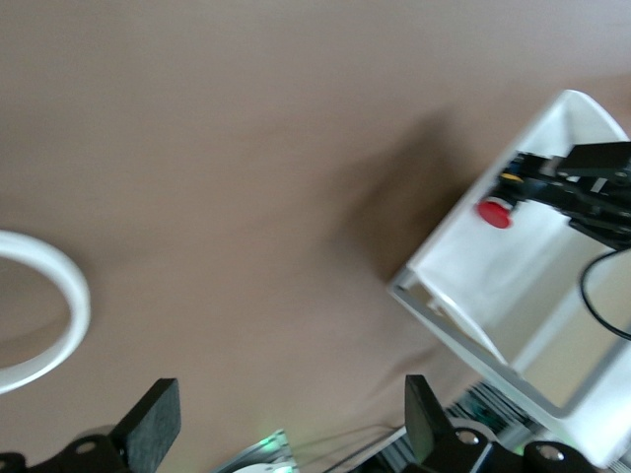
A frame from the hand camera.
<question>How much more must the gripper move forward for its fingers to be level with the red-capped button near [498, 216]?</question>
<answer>Approximately 9.1 inches.</answer>
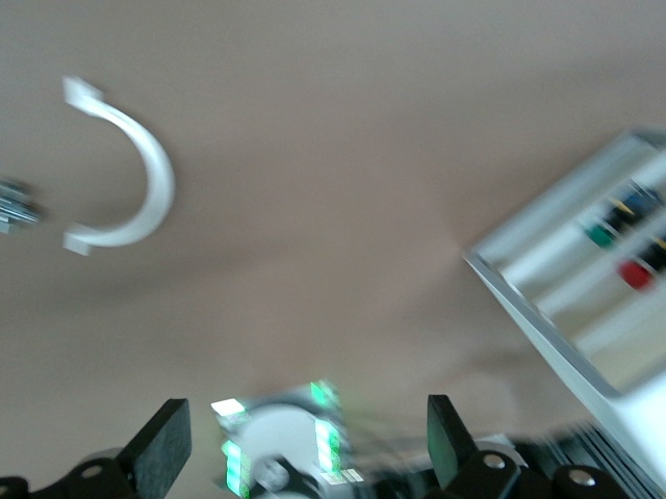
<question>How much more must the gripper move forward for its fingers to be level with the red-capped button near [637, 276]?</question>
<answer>Approximately 10.1 inches.</answer>
